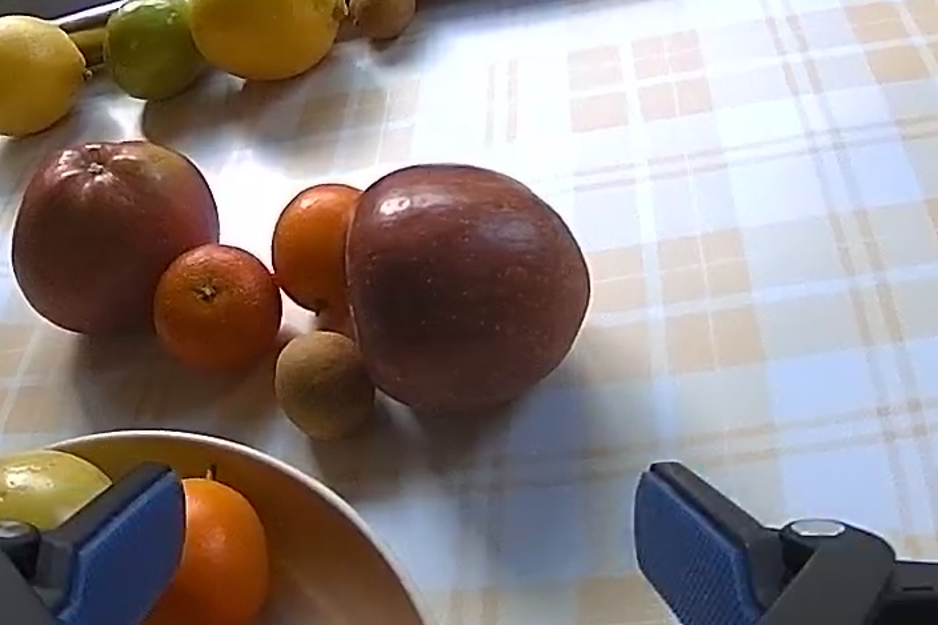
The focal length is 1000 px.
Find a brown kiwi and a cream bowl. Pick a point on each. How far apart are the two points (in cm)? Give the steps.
Brown kiwi: at (324, 381), depth: about 26.0 cm
Cream bowl: at (385, 595), depth: about 20.6 cm
Difference across the image: about 4.3 cm
Depth difference = 26.0 - 20.6 = 5.4 cm
Total distance = sqrt(difference across the image^2 + depth difference^2) = sqrt(4.3^2 + 5.4^2) = 6.9 cm
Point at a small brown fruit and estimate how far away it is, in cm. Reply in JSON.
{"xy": [381, 5], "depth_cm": 39.8}
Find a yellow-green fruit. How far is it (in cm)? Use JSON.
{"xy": [31, 489], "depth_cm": 22.6}
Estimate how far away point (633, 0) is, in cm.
37.7
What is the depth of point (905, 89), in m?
0.297
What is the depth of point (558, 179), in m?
0.317
